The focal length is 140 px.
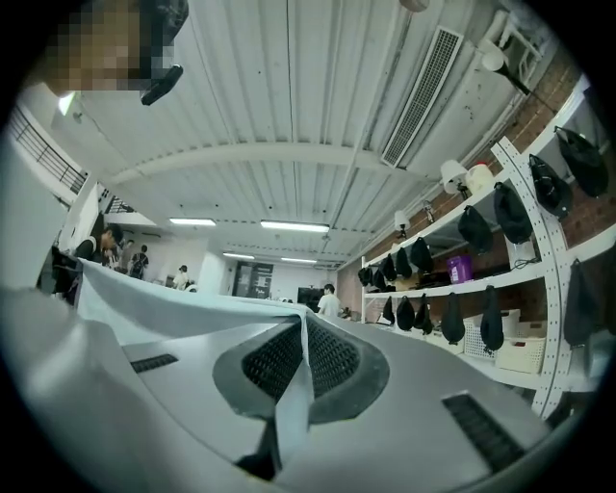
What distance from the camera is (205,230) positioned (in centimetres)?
401.8

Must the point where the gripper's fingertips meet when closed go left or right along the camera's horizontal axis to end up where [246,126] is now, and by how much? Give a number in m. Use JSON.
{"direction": "left", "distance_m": 0.632}

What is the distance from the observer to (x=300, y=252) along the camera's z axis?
202.01 inches

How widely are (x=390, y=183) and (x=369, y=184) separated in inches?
12.23

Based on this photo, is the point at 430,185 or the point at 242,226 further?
the point at 242,226

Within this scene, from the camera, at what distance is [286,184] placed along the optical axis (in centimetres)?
209.8

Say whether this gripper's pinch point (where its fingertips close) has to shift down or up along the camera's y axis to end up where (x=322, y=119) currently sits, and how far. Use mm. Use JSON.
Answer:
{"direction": "up", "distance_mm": 1255}

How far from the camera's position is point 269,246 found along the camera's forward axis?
494.7 cm

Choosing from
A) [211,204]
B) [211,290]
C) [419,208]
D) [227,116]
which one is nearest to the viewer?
[227,116]

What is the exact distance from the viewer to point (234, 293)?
501.7cm

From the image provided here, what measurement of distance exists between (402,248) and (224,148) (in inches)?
85.08

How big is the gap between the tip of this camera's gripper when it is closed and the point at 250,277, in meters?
5.80

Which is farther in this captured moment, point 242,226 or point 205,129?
point 242,226

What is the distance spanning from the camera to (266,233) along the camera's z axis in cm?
394.5

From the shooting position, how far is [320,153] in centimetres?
139.2

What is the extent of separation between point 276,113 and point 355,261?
413.9 centimetres

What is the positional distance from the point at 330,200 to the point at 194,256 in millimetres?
4803

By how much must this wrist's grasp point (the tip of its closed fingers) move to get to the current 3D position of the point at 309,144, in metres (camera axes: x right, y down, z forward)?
(0.034, -1.122, 1.307)

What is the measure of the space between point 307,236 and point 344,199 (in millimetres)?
1780

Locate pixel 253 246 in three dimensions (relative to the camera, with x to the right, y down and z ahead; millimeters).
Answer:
(-1947, 145, 5134)

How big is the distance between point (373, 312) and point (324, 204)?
2.42 metres

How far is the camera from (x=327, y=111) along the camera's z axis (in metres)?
1.08

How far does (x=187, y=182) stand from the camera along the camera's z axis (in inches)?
79.81

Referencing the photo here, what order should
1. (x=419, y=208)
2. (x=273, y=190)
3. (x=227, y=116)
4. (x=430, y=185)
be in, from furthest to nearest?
(x=273, y=190), (x=419, y=208), (x=430, y=185), (x=227, y=116)

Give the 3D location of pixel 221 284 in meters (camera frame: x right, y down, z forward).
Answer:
(-3.345, 1.635, 5.144)

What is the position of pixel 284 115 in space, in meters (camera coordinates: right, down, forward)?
(-0.219, -1.246, 1.141)

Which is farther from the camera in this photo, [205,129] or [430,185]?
[430,185]
